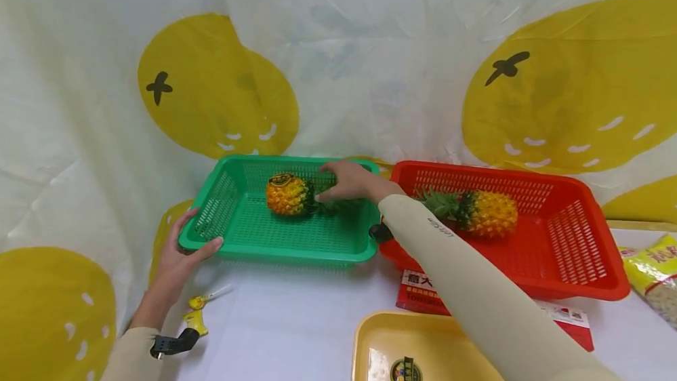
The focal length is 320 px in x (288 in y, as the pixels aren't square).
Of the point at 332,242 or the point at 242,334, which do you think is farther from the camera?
the point at 332,242

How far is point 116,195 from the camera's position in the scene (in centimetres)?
48.1

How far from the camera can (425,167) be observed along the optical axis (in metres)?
0.659

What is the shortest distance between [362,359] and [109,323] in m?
0.417

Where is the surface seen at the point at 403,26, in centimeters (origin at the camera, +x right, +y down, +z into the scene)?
(9.1, -25.6, 46.7)

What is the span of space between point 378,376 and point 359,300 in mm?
128

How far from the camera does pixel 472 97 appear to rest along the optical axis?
542mm

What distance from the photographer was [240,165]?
68.9 cm

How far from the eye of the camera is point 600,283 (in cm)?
48.4

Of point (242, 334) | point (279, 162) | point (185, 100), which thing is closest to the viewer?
point (242, 334)

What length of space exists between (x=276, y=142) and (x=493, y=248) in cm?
49.6

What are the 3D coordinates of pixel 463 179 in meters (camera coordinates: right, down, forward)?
(0.243, -0.023, 0.641)

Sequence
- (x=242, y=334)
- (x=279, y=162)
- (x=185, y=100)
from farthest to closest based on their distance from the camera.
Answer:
(x=279, y=162) → (x=185, y=100) → (x=242, y=334)

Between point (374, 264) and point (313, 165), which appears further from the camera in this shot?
point (313, 165)

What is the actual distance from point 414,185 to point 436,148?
10.0 cm

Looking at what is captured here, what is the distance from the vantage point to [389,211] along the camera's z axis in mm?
431

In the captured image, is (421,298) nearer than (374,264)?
Yes

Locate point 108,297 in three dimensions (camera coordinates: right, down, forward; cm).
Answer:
(-37.8, 19.5, 49.0)

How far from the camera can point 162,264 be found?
0.486 meters

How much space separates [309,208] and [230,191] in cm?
18.6

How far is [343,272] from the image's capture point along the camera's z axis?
23.17 inches

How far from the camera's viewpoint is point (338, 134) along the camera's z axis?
632 mm

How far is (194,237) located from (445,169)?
1.661ft
